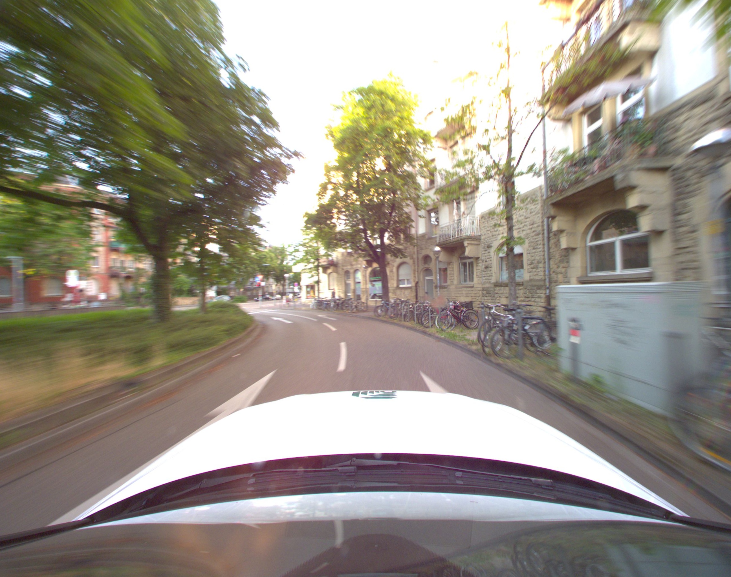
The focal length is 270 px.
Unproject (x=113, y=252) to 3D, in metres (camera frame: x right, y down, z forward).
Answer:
(-40.15, -5.36, 42.72)

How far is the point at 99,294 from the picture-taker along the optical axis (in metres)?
38.7

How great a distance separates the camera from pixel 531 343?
5.91 metres

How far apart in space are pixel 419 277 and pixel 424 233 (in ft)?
10.9

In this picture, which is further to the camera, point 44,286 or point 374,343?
point 44,286

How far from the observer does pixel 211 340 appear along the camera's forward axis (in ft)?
23.7

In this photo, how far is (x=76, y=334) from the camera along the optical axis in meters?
6.96

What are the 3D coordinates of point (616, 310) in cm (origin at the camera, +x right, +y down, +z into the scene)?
(334, 32, 371)

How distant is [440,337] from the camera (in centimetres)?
870

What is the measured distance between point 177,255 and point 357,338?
9.94m

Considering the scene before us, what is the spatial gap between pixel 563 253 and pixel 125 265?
58367 mm

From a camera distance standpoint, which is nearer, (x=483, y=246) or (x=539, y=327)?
(x=539, y=327)

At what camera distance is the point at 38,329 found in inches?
285

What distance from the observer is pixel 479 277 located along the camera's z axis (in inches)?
620

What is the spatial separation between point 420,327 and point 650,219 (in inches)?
289

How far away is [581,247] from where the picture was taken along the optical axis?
9657 millimetres

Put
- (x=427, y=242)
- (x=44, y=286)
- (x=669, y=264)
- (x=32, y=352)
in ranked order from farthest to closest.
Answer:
(x=44, y=286), (x=427, y=242), (x=669, y=264), (x=32, y=352)

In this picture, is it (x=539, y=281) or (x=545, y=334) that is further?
(x=539, y=281)

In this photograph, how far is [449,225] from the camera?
55.3 ft

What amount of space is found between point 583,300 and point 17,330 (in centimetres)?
1232

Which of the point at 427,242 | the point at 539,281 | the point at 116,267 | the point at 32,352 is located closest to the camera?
the point at 32,352

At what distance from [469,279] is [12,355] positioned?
17.8 m

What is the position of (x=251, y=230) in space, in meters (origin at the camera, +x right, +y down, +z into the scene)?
(-5.85, -2.73, 13.40)
